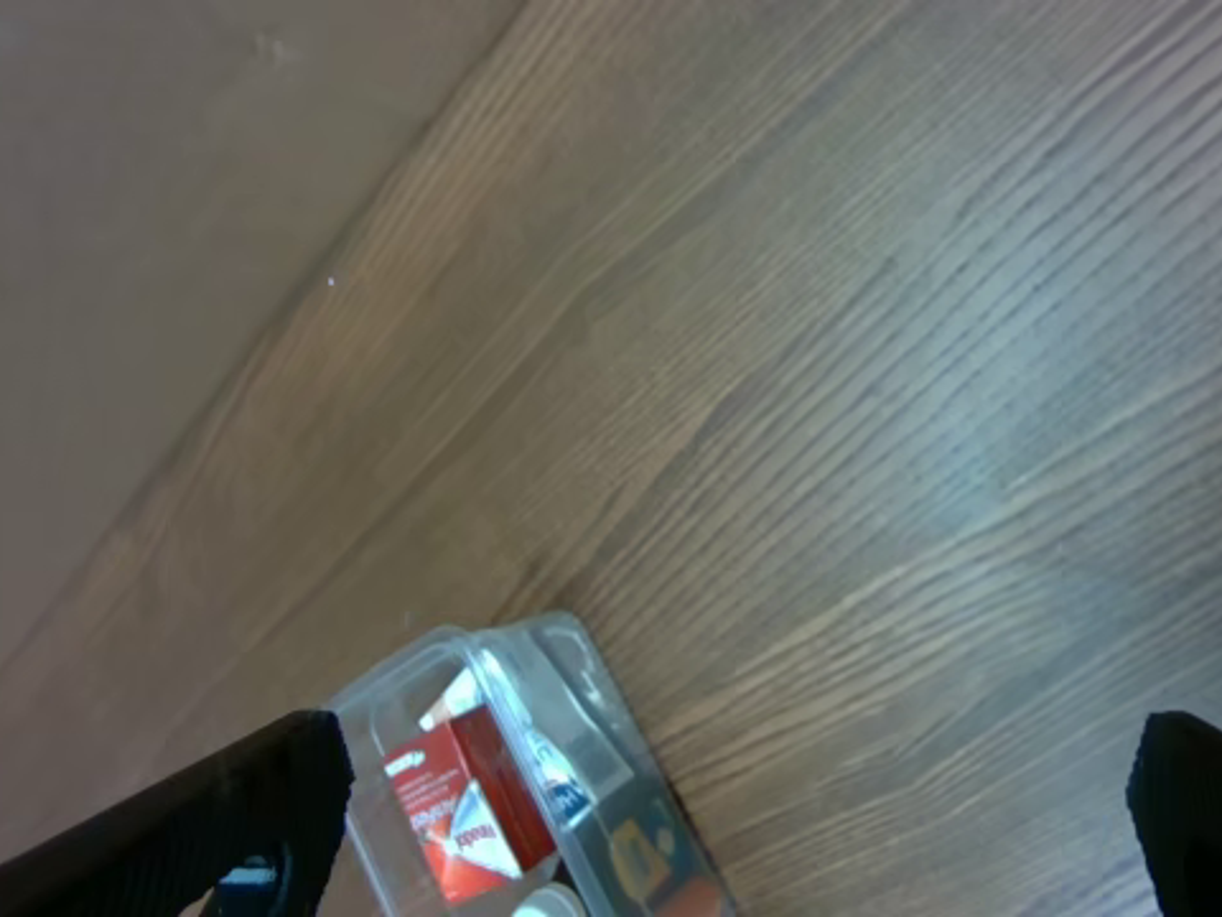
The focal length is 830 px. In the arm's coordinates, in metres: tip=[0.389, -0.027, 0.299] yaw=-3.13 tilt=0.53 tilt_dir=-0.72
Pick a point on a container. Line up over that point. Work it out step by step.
Container: at (523, 671)
Spot straight below the gripper: (1004, 483)
Error right in the image ≈ -0.243 m
Error up in the image ≈ -0.111 m
Image right, in the arm's axes = (cos(yaw), sin(yaw)) = (cos(-3.13), sin(-3.13)) = (-1.000, -0.012)
Image up, in the arm's axes = (-sin(yaw), cos(yaw)) = (0.012, -1.000)
Move = error right * image right + error up * image up = -0.243 * (-1.000, -0.012) + (-0.111) * (0.012, -1.000) = (0.242, 0.114) m
Goal = tip + move = (0.389, -0.027) + (0.242, 0.114) = (0.631, 0.087) m
Distance to move = sqrt(0.242^2 + 0.114^2) = 0.268 m
Already lined up (within 0.02 m)? 0.268 >= 0.02, so no
